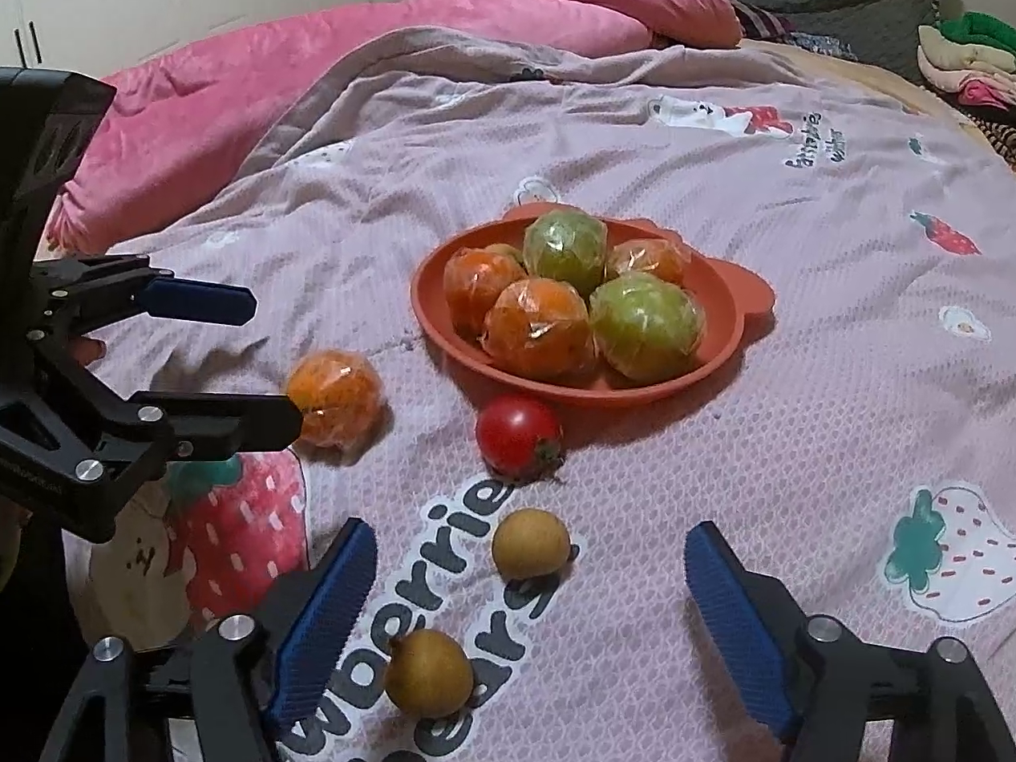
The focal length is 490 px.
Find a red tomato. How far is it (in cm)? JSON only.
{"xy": [520, 432], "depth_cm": 16.7}
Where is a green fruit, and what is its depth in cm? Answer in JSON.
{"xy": [649, 327], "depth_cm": 17.6}
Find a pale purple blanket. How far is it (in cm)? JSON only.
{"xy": [943, 374], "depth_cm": 16.8}
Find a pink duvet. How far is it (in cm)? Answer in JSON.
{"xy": [185, 117], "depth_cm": 35.2}
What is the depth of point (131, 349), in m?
0.24
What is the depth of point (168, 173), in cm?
34.0
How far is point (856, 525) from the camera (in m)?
0.13
